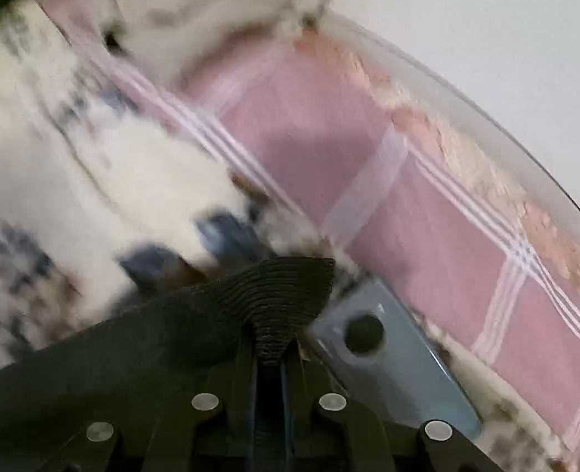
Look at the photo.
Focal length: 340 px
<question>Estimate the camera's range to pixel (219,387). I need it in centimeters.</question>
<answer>Around 8.0 cm.</answer>
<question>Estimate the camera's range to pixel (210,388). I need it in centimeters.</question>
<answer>Around 7.9 cm.</answer>
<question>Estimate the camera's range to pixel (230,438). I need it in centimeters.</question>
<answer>Around 6.5 cm.</answer>
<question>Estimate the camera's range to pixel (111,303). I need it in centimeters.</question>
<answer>Around 19.4 cm.</answer>
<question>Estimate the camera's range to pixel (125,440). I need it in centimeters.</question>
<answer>Around 6.0 cm.</answer>
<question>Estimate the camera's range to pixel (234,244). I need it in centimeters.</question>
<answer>Around 20.9 cm.</answer>
